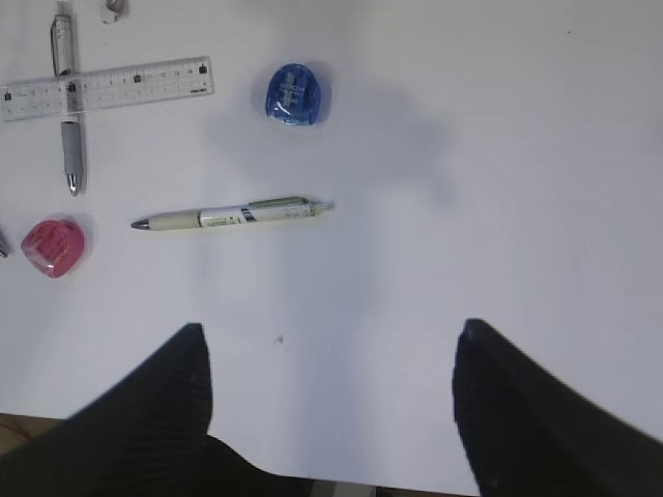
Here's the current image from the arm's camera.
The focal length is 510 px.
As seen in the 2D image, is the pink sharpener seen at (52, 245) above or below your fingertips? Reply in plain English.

In the 2D image, the pink sharpener seen at (52, 245) is above the fingertips.

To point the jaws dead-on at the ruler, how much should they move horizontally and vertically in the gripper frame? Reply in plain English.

16.1 centimeters to the left and 1.0 centimeters up in the end effector's frame.

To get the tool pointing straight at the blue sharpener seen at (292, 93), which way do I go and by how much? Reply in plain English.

Roughly 2.0 centimeters to the left and 1.3 centimeters up.

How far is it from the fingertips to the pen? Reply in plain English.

My estimate: 25.9 centimeters.

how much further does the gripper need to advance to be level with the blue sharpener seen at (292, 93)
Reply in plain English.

Approximately 26.2 centimeters.

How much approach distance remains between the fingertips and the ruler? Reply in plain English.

Around 30.5 centimeters to go.

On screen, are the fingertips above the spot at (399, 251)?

No.

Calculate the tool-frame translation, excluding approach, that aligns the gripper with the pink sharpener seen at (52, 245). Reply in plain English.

Aligning the claw with the pink sharpener seen at (52, 245) in the end effector's frame takes 19.9 centimeters to the left and 9.4 centimeters down.

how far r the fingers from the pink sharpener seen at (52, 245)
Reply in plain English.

That's about 33.0 centimeters.

